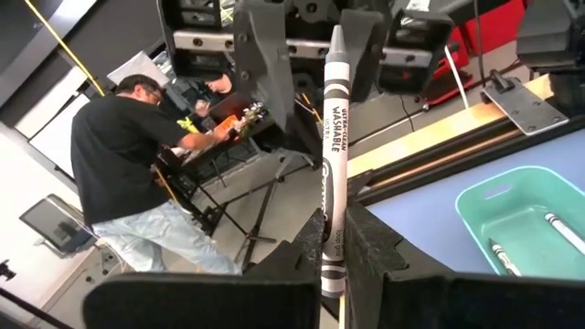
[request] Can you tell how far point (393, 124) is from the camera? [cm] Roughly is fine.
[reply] 236 centimeters.
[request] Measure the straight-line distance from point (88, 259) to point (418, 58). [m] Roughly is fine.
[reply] 4.56 meters.
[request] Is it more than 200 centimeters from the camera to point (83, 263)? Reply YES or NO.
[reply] YES.
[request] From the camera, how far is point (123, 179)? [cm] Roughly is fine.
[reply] 129 centimeters.
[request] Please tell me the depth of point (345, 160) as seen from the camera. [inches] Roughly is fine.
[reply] 4 inches.
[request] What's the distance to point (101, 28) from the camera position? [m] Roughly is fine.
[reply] 2.30 meters.
